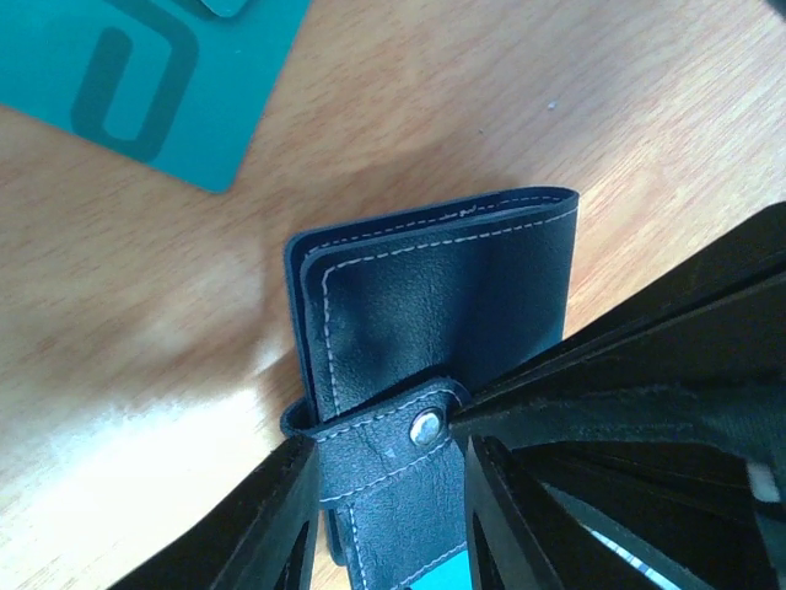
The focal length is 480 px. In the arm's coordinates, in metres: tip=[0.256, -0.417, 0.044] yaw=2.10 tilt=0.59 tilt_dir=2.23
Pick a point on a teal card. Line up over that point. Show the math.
Teal card: pixel (165, 82)
Going straight down, the gripper lands at: (364, 431)
Error right in the image ~ -0.026 m
Error up in the image ~ 0.070 m
Image right, in the arm's axes = (cos(yaw), sin(yaw)) = (cos(2.10), sin(2.10)) = (-0.505, 0.863)
Image up, in the arm's axes = (-sin(yaw), cos(yaw)) = (-0.863, -0.505)
Move = error right * image right + error up * image up = -0.026 * (-0.505, 0.863) + 0.070 * (-0.863, -0.505) = (-0.047, -0.058) m
Goal = tip + move = (0.256, -0.417) + (-0.047, -0.058) = (0.209, -0.475) m
Length of the move = sqrt((-0.047)**2 + (-0.058)**2) = 0.075 m
Lined up before the move (within 0.02 m)? 0.075 >= 0.02, so no
